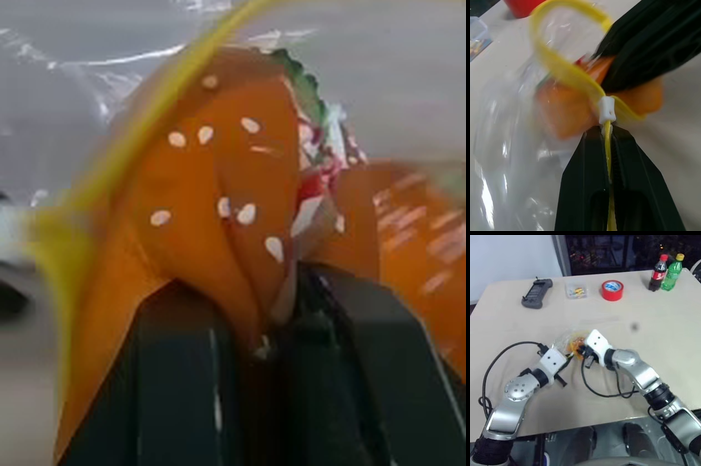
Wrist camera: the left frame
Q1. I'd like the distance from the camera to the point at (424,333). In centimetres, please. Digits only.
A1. 7.5

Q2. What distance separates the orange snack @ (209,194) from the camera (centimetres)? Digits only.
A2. 8.8

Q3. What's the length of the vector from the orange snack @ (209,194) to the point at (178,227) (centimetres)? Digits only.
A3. 0.5

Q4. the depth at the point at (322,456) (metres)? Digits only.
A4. 0.065

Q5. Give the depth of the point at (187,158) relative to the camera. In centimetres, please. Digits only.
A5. 8.9

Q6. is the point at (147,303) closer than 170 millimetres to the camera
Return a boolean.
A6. true

